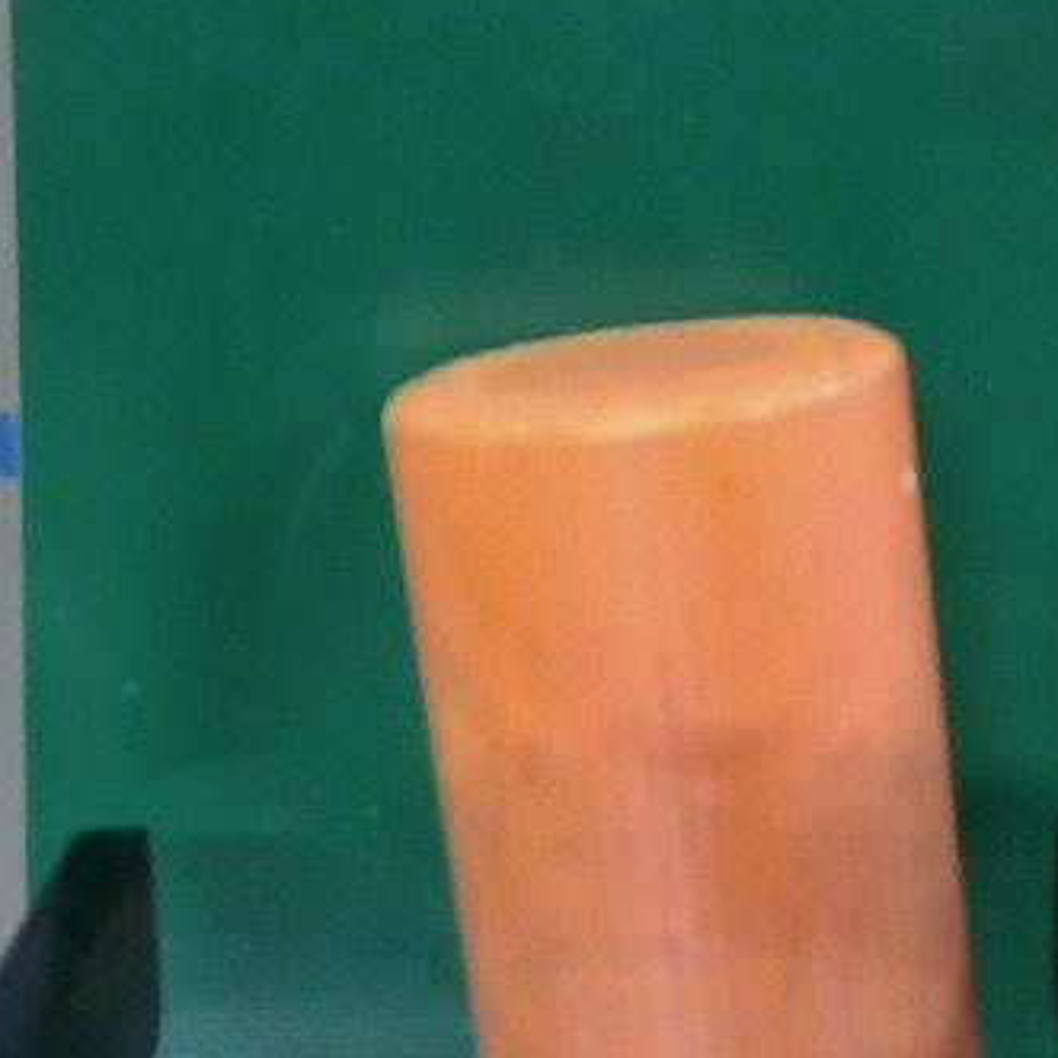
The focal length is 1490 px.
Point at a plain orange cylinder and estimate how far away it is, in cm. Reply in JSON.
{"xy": [688, 669], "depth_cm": 12.4}
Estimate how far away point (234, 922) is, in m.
0.158
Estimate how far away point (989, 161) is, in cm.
14.6
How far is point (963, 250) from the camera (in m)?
0.147
